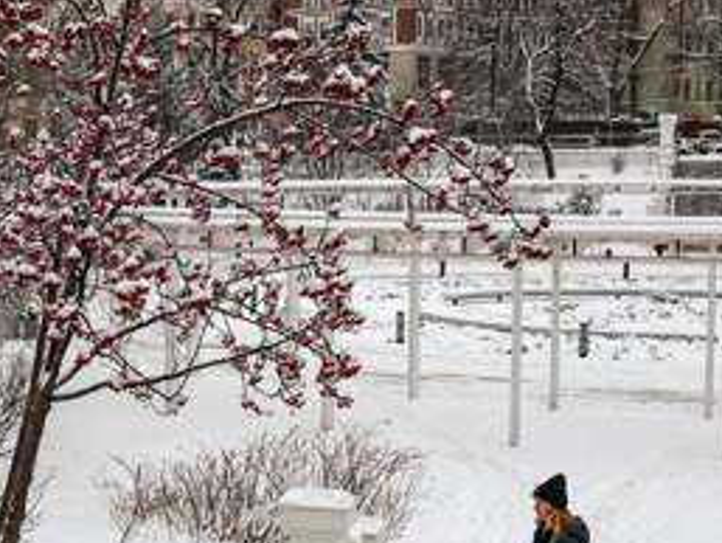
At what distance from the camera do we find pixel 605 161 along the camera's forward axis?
57.5 metres

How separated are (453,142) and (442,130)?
79 cm

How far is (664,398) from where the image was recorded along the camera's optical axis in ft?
95.1

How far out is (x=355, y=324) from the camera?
1032 centimetres

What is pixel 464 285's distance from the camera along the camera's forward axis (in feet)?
143

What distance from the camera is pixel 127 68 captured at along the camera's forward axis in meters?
9.73

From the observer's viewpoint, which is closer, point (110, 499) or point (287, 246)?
point (287, 246)

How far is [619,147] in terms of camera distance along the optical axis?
189ft

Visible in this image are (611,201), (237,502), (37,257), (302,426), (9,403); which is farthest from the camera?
(611,201)

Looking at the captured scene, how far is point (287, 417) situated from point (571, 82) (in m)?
51.6

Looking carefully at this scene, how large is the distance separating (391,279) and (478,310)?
15.8ft

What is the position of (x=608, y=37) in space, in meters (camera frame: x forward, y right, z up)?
(78.87, 11.26, 10.68)

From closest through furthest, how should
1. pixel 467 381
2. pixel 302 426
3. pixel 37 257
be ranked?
1. pixel 37 257
2. pixel 302 426
3. pixel 467 381

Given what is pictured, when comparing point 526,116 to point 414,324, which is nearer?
point 414,324

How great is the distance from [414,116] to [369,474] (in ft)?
39.6

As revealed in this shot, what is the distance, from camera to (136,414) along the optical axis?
86.2 feet

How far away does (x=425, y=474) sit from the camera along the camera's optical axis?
74.8 ft

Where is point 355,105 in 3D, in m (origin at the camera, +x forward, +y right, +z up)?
(9.21, -0.04, 0.91)

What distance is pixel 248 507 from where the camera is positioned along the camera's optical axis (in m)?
18.3

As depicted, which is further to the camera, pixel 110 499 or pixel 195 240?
pixel 195 240

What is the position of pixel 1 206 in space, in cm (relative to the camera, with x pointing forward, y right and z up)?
(1313, -288, 53)

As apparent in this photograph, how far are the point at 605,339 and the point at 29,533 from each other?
2096cm

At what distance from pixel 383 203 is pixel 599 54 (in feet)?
112
